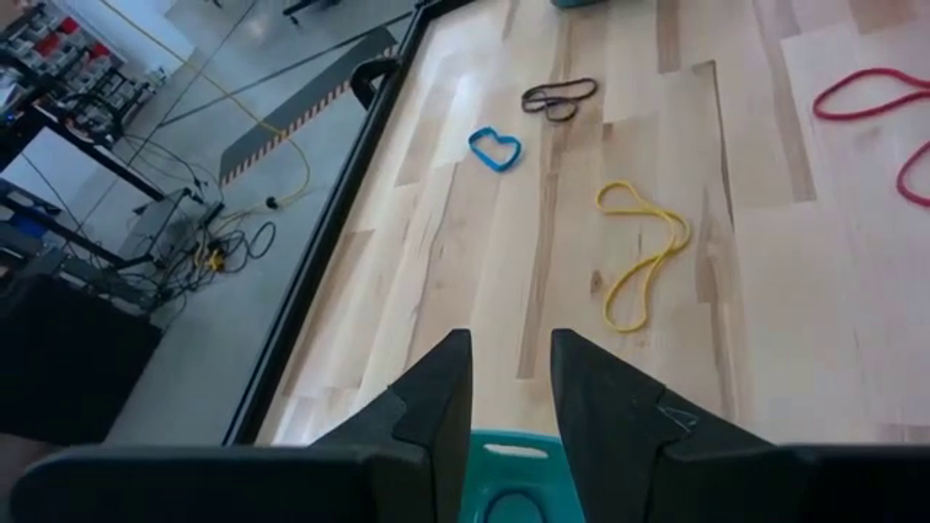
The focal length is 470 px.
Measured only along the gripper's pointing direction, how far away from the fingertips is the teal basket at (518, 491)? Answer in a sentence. The fingertips would draw even with the teal basket at (518, 491) after a forward move of 4.2 in.
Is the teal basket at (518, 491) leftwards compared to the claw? No.
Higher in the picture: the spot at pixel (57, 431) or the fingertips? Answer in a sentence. The fingertips are higher in the picture.
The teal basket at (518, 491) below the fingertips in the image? Yes.
